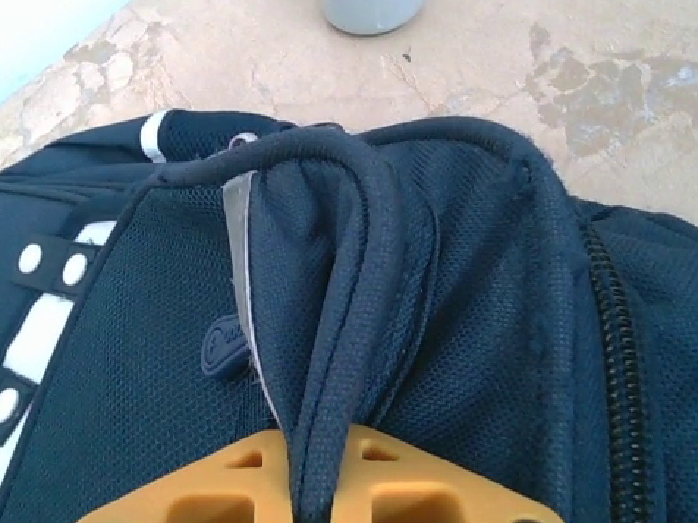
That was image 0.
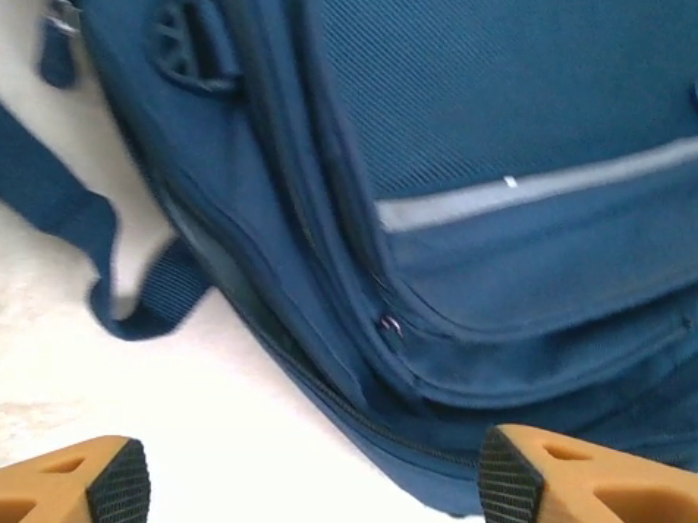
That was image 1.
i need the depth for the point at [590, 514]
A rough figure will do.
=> 7 centimeters
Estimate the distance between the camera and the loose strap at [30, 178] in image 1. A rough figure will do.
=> 18 centimeters
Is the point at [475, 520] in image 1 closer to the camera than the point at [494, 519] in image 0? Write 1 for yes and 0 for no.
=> 0
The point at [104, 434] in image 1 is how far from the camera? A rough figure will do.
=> 19 centimeters
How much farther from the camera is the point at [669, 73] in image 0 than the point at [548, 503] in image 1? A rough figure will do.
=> 29 centimeters
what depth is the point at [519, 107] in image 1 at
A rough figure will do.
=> 23 centimeters
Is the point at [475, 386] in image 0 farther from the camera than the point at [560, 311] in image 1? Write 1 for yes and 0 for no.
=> 0
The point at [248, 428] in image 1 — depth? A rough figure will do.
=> 22 centimeters
